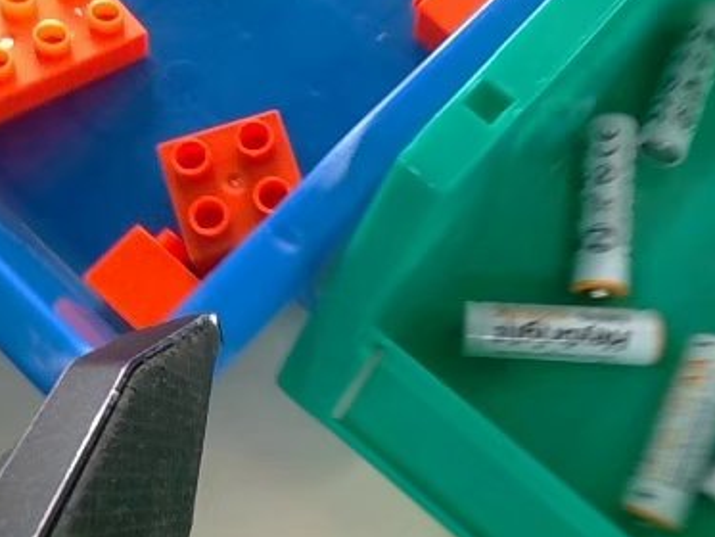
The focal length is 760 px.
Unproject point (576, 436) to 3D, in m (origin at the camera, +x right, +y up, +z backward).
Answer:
(0.058, -0.045, -0.198)

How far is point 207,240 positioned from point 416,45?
0.309 feet

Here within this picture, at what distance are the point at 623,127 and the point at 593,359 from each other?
69 mm

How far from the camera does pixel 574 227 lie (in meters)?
0.215

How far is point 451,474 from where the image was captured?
0.160 m

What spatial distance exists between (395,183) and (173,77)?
119 mm

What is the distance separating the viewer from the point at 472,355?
7.96 inches

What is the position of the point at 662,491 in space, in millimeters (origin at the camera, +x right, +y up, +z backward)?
(76, -56, -184)

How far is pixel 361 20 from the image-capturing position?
236 mm

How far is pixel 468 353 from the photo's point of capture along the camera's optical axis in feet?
0.645

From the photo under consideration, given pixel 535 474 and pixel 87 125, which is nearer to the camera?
pixel 535 474

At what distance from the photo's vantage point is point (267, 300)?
0.460ft

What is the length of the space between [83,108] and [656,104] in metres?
0.166

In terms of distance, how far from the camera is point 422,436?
6.24 inches

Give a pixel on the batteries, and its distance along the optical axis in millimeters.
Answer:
[564,330], 192 millimeters

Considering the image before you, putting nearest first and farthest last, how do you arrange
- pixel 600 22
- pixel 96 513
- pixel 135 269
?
pixel 96 513, pixel 600 22, pixel 135 269

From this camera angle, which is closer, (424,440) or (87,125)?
(424,440)

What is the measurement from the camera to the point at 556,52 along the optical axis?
137mm
